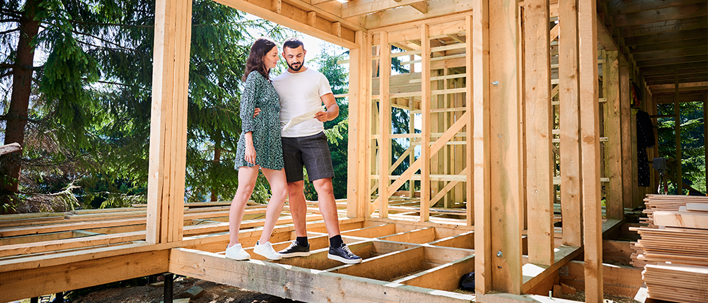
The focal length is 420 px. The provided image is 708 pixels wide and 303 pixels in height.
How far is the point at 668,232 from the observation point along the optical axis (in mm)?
2217

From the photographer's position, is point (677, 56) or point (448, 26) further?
point (677, 56)

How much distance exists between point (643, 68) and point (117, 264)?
9608mm

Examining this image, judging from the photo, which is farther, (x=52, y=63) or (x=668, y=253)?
(x=52, y=63)

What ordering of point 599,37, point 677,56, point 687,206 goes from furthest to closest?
point 677,56, point 599,37, point 687,206

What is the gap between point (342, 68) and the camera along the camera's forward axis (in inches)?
725

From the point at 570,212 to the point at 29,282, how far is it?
403cm

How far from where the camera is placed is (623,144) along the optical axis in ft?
22.2

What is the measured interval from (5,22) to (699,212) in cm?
880

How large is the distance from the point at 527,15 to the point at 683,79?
8.94m

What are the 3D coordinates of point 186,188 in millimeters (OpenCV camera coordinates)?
(-3532, 775, 8930)

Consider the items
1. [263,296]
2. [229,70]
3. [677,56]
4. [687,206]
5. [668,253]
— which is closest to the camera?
[668,253]

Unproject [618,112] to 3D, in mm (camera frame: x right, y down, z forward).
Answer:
(3840, -565, 6152)

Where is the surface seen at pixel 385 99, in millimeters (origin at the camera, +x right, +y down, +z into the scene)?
(422, -700, 5750)

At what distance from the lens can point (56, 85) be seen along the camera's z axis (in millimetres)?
6465

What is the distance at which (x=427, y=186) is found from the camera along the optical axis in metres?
5.39

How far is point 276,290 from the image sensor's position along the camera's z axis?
2.87 metres

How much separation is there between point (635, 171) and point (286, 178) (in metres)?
6.99

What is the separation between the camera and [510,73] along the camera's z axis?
7.12ft

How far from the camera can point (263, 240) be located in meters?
3.15

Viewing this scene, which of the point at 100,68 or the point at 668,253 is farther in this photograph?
the point at 100,68

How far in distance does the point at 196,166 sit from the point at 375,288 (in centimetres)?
713

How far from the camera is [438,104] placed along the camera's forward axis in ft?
28.3
